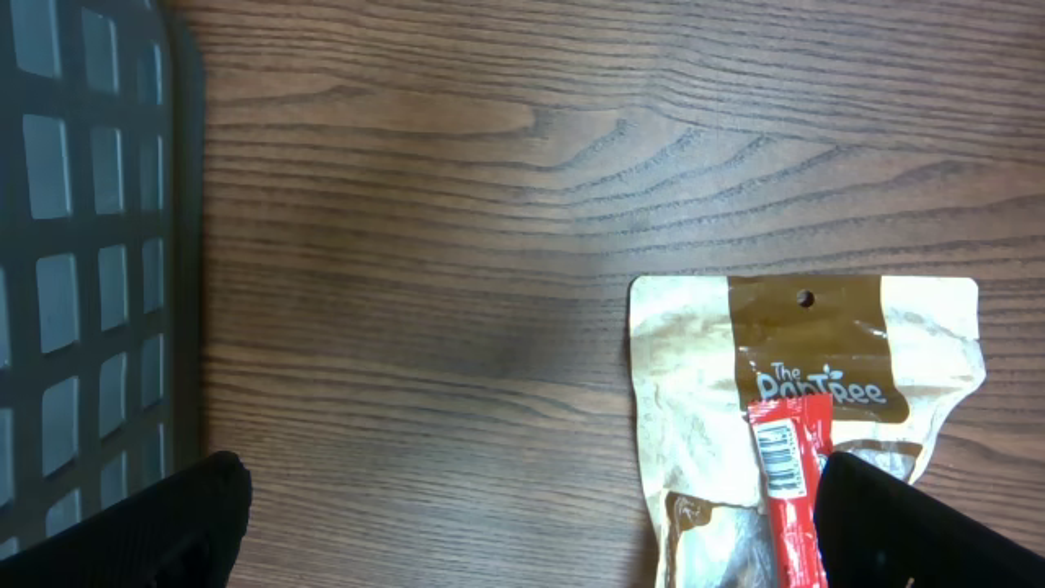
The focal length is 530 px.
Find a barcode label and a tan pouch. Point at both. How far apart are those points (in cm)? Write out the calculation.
Barcode label: pixel (774, 433), depth ≈ 22.1 cm
Tan pouch: pixel (861, 337), depth ≈ 23.7 cm
Offset across the image ≈ 6.1 cm
Depth offset = 23.7 − 22.1 = 1.6 cm
Straight-line distance = √(offset across the image² + depth offset²) = √(6.1² + 1.6²) = 6.3 cm
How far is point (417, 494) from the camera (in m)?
0.26
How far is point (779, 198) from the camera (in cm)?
23.4
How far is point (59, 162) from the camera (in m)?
0.14
